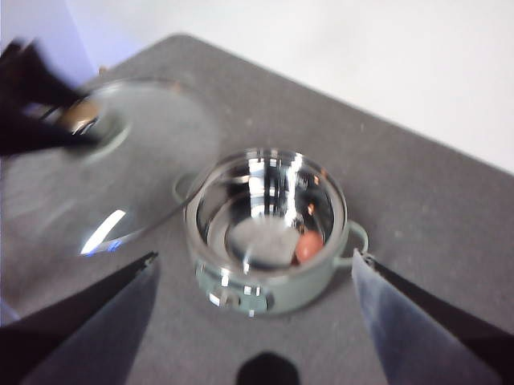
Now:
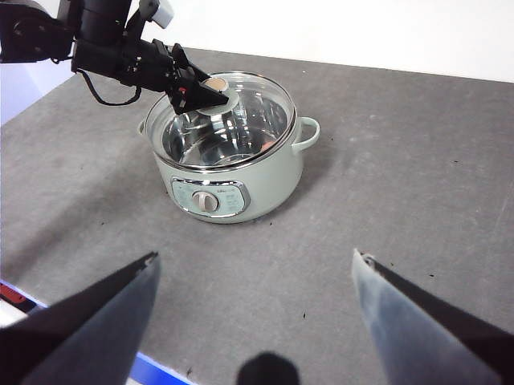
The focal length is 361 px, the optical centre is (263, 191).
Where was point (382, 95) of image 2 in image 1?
[442, 183]
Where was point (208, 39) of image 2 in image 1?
[269, 58]
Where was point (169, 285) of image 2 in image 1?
[170, 368]
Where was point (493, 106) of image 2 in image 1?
out of view
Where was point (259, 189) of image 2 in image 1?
[286, 296]
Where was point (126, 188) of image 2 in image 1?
[150, 228]
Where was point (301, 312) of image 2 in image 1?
out of view
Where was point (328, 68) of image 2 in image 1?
[389, 129]
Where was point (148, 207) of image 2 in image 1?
[168, 260]
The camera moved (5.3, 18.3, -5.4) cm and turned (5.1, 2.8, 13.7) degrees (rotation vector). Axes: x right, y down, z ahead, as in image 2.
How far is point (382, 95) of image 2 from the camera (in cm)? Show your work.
In image 1: (442, 183)
Lens distortion: small
With the camera's turn undone = (442, 183) rotated by (-5.1, -2.8, -13.7) degrees = (417, 176)
Shift in y = 176 - 95 = 81 px
Pixels from centre = 176 - 191 = -15 px
Depth = (focal length * move down - pixels from centre * move ahead) / shift = (361 * 18.3 - (-15) * (-5.4)) / 81 = (6606.3 - 81) / 81 = 6525.3 / 81 = 80.6 cm
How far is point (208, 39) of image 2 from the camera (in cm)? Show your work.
In image 1: (269, 58)
Lens distortion: small
With the camera's turn undone = (269, 58) rotated by (-5.1, -2.8, -13.7) degrees = (224, 97)
Shift in y = 97 - 39 = 58 px
Pixels from centre = 97 - 191 = -94 px
Depth = (focal length * move down - pixels from centre * move ahead) / shift = (361 * 18.3 - (-94) * (-5.4)) / 58 = (6606.3 - 507.6) / 58 = 6098.7 / 58 = 105.1 cm
